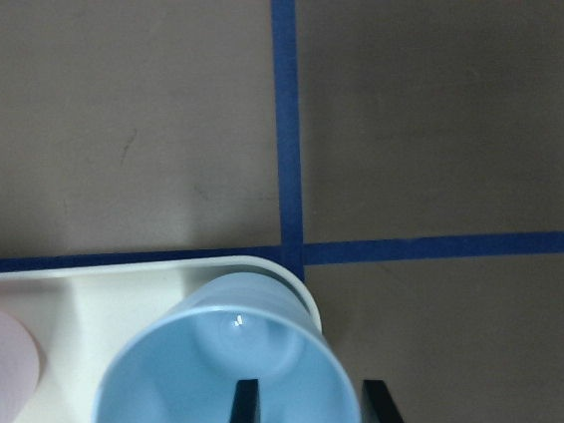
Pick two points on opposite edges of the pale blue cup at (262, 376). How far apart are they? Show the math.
Real size ≈ 7.4 cm
Edges: (114, 360), (350, 386)
Size in pixels = √((350 - 114)² + (386 - 360)²) = 237 px
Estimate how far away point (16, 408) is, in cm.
19.3
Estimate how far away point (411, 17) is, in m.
0.190
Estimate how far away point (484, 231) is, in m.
0.207
